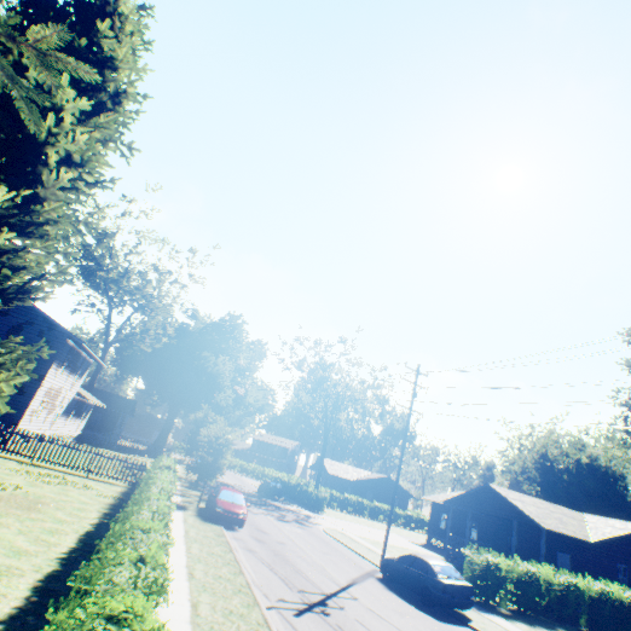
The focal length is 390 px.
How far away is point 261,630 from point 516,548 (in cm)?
3254

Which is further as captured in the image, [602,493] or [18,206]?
[602,493]

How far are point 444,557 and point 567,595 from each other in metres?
14.4

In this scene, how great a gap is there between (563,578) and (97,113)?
30.9 m

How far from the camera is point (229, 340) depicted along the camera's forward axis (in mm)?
75752

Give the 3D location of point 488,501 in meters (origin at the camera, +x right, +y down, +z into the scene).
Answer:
(14.29, 15.25, 30.94)

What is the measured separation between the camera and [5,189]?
994cm

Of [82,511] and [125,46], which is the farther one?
[82,511]

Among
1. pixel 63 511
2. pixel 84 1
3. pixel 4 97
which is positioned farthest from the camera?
pixel 63 511

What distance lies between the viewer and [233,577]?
12.4 m

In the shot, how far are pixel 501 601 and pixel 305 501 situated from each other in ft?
97.9

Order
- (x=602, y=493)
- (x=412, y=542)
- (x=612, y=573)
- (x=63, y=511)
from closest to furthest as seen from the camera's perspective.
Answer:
(x=63, y=511) → (x=612, y=573) → (x=412, y=542) → (x=602, y=493)

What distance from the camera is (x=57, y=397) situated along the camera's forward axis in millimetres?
32883

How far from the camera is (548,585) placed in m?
20.3

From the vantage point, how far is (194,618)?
8.79 metres

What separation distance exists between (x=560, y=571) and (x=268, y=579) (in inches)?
696

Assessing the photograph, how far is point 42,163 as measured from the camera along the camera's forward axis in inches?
460

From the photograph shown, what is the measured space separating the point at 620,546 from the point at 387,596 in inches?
931

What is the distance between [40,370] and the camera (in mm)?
28826

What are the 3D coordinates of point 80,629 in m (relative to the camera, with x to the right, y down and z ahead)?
(-2.30, 3.09, 3.90)

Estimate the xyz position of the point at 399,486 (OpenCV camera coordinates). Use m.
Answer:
(14.68, 29.64, 66.01)

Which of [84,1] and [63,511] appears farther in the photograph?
[63,511]

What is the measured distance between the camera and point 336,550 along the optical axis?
2271 centimetres
